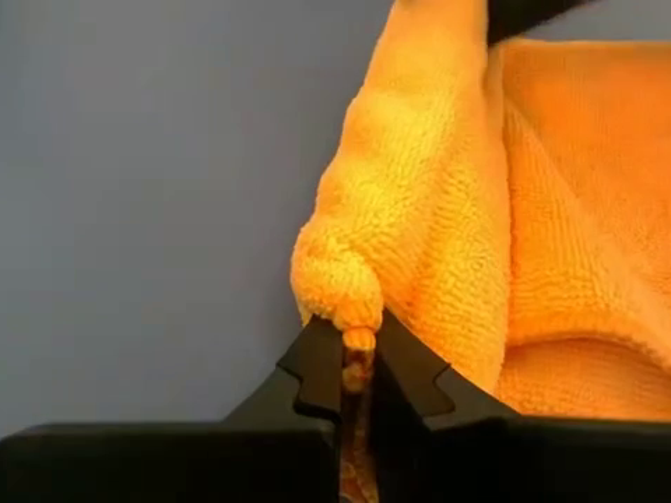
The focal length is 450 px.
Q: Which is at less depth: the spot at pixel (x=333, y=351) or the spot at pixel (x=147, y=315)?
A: the spot at pixel (x=333, y=351)
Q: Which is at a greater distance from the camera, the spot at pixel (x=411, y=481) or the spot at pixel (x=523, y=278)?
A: the spot at pixel (x=523, y=278)
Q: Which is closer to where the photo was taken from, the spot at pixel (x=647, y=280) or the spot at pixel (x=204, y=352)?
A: the spot at pixel (x=204, y=352)
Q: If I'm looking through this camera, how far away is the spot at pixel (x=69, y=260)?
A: ~12.0 cm
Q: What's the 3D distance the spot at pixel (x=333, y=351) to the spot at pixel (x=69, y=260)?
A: ~8.4 cm
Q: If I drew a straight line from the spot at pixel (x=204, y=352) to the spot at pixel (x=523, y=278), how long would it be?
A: ~8.8 cm
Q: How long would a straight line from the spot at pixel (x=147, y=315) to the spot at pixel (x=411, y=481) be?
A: ~8.0 cm
